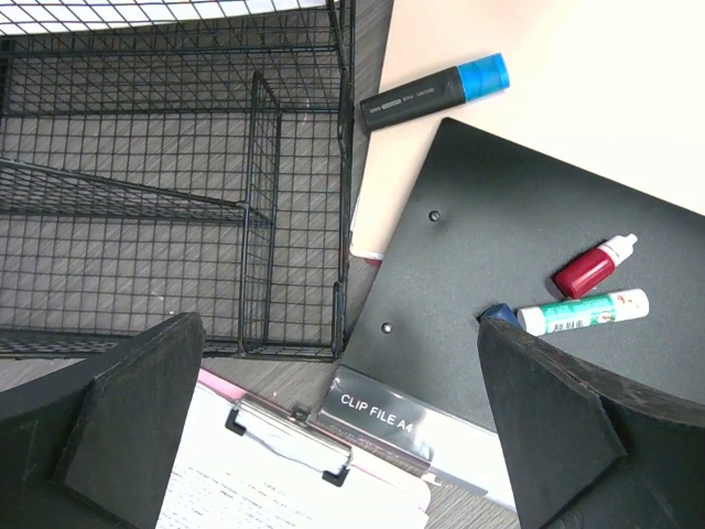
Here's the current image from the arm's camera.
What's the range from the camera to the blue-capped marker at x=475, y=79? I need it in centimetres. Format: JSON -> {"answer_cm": 33.4}
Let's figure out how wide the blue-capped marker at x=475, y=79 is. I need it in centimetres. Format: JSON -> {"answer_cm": 2.6}
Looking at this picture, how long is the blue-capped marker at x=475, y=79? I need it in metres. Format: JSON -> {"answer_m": 0.105}
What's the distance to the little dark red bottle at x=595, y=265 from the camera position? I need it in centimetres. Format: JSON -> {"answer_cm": 31.7}
